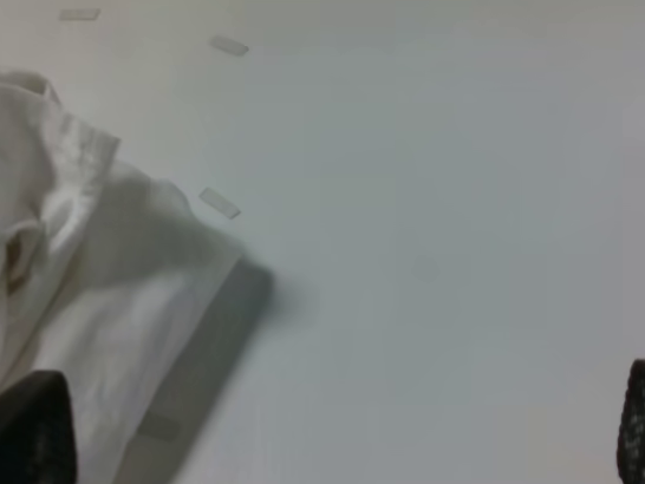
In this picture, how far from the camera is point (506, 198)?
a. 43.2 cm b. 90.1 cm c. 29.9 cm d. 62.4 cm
a. 43.2 cm
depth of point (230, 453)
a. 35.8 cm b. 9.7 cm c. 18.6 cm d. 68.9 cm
a. 35.8 cm
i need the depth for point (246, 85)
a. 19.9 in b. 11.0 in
a. 19.9 in
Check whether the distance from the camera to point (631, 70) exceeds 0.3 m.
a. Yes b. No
a. Yes
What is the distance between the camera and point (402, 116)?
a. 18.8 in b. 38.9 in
a. 18.8 in
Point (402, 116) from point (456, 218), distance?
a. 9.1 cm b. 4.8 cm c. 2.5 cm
a. 9.1 cm
